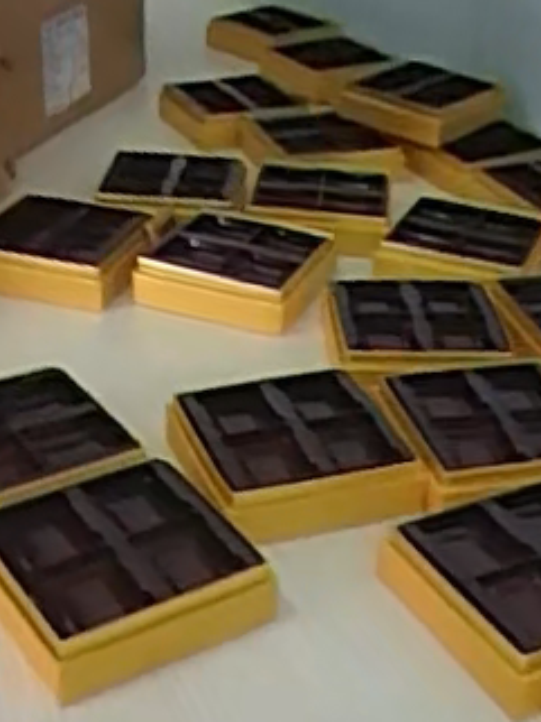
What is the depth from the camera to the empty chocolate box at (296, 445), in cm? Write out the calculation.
Edge pixels: (188, 474), (402, 437)
True size across the view ≈ 10.3 cm
Size in pixels = √((402 - 188)² + (474 - 437)²) = 217 px
Focal length ≈ 1260 px
Depth = focal length × true size / size in pixels = 1260 × 10.3 / 217 = 59.8 cm
